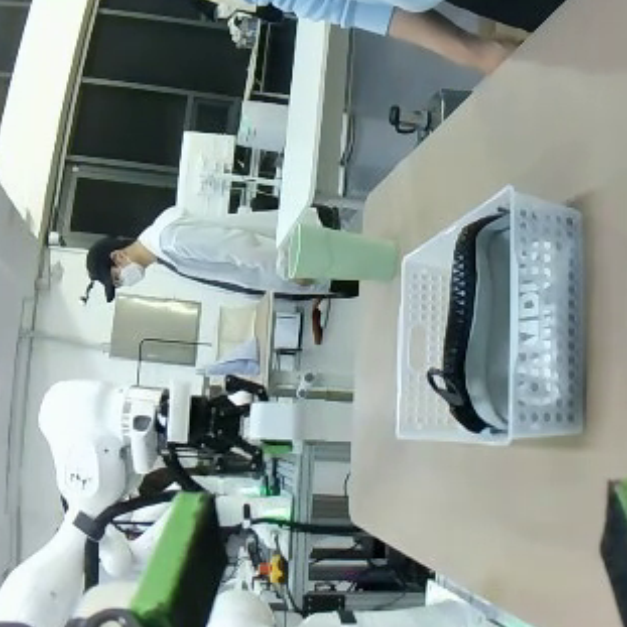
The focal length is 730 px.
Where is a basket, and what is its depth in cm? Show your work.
Position in the image: (545, 309)
Edges: (491, 200), (491, 444)
Apparent size = 444 - 200 = 244 px
Real size ≈ 21.2 cm
Distance from the camera = focal length * real size / apparent size = 730 * 21.2 / 244 = 63.4 cm
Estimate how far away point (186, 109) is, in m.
5.161
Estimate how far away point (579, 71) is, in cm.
64.3
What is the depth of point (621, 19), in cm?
57.6
